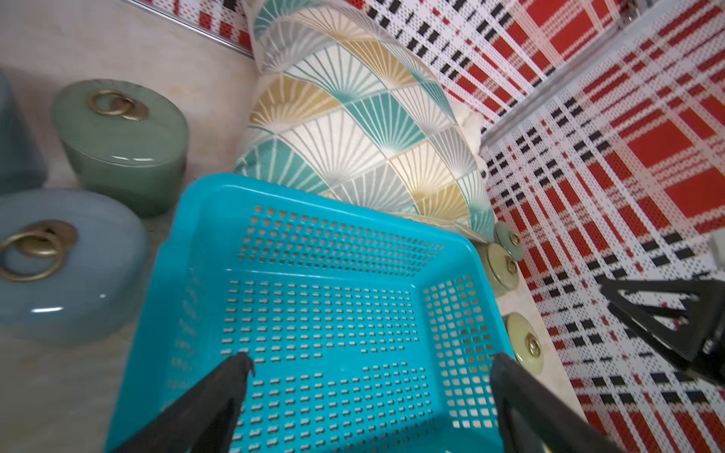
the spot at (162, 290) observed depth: 0.151 meters
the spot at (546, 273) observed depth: 0.672 meters
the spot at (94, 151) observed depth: 0.179 meters
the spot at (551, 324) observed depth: 0.653 meters
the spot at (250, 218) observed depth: 0.231 meters
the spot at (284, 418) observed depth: 0.238 meters
